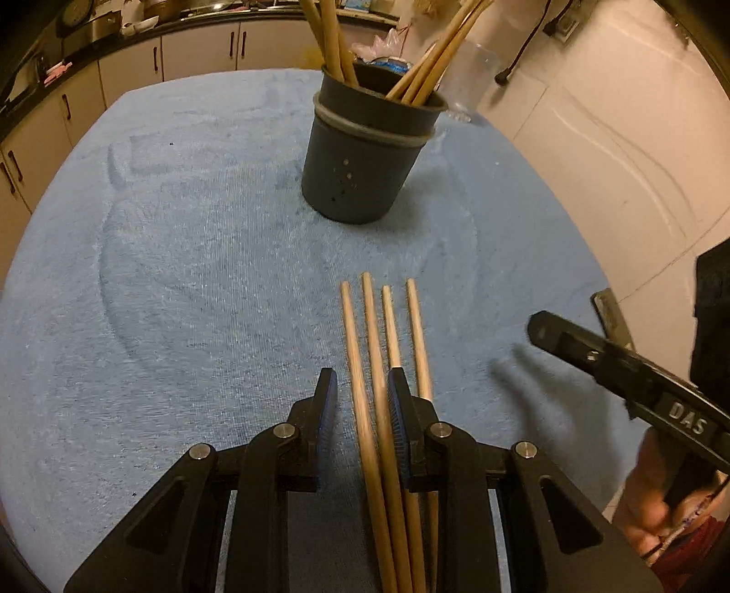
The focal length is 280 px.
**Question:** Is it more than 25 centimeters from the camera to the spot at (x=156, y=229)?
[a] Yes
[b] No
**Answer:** [b] No

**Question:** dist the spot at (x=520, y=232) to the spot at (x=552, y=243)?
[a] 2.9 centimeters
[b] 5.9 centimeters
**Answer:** [b] 5.9 centimeters

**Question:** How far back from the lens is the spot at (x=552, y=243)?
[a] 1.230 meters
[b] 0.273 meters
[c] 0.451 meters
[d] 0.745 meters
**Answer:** [b] 0.273 meters

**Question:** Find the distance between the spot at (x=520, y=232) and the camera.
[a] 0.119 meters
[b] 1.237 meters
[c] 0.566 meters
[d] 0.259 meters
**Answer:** [d] 0.259 meters

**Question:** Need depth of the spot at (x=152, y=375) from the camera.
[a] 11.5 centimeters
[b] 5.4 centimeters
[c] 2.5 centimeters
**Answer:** [a] 11.5 centimeters

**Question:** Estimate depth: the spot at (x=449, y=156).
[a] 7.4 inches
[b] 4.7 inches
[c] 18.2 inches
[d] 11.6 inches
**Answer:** [d] 11.6 inches

